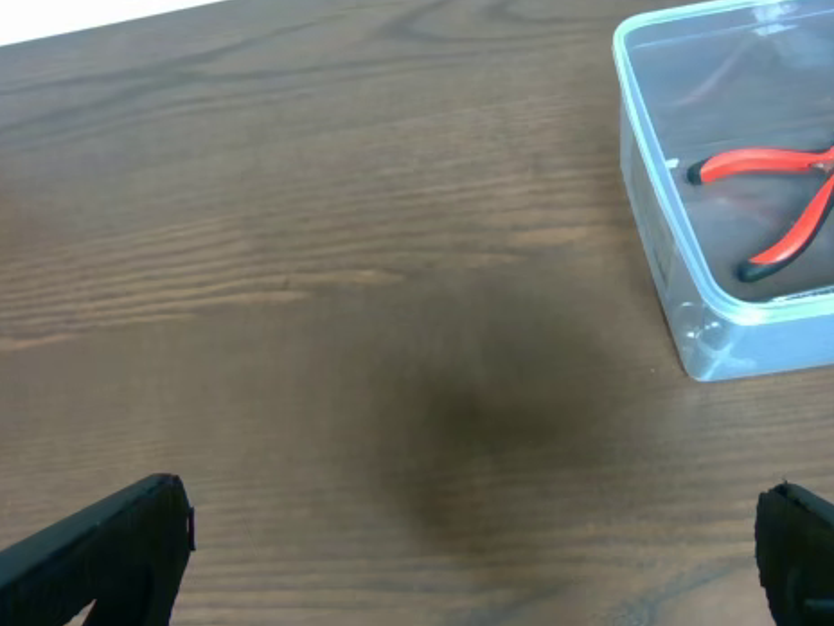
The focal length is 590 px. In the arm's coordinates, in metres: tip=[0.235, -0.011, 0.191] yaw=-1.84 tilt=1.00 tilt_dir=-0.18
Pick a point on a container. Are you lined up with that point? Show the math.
Container: at (761, 69)
Spot straight below the gripper: (526, 600)
Offset right in the image: about 0.149 m
Offset up in the image: about 0.273 m
Image right, in the arm's axes = (cos(yaw), sin(yaw)) = (cos(-1.84), sin(-1.84)) = (-0.266, -0.964)
Image up, in the arm's axes = (-sin(yaw), cos(yaw)) = (0.964, -0.266)
Move = offset right * image right + offset up * image up = 0.149 * (-0.266, -0.964) + 0.273 * (0.964, -0.266) = (0.224, -0.216) m
Goal = tip + move = (0.235, -0.011) + (0.224, -0.216) = (0.459, -0.227) m
Length of the move = sqrt(0.224^2 + (-0.216)^2) = 0.311 m
Lined up (within 0.02 m)? 0.311 >= 0.02, so no
